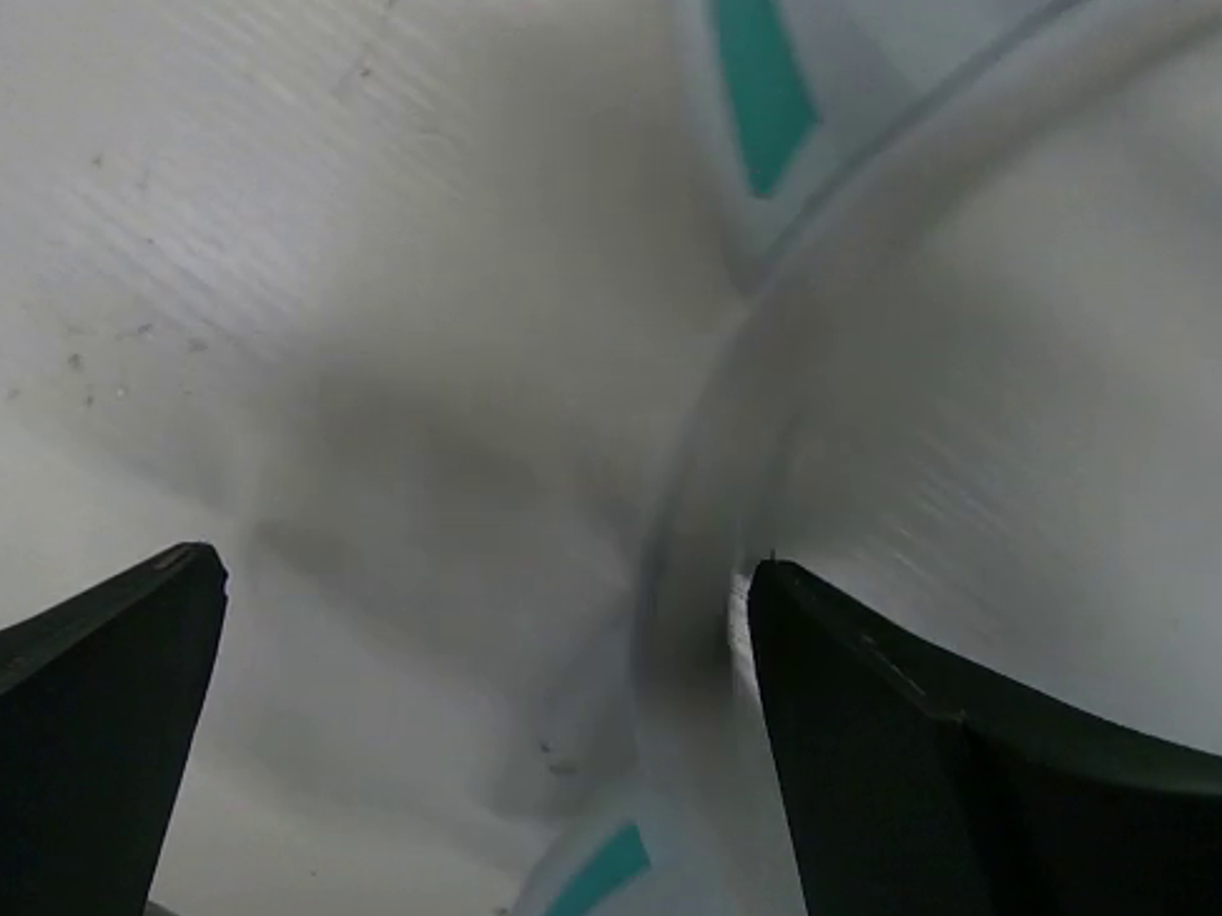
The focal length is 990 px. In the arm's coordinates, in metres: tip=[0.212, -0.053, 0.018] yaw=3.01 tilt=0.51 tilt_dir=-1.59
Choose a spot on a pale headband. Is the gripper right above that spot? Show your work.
Pale headband: at (721, 455)
Spot straight below the gripper: (487, 537)
Error right in the picture ≈ 0.036 m
Error up in the picture ≈ 0.016 m
Picture right, in the arm's axes = (cos(yaw), sin(yaw)) = (cos(3.01), sin(3.01)) = (-0.991, 0.131)
Picture up, in the arm's axes = (-sin(yaw), cos(yaw)) = (-0.131, -0.991)
Move = error right · picture right + error up · picture up = 0.036 · (-0.991, 0.131) + 0.016 · (-0.131, -0.991) = (-0.038, -0.011) m
New position = tip + move = (0.212, -0.053) + (-0.038, -0.011) = (0.174, -0.064) m
Length of the move = √((-0.038)² + (-0.011)²) = 0.040 m
Lined up (within 0.02 m)? 0.040 ≥ 0.02, so no
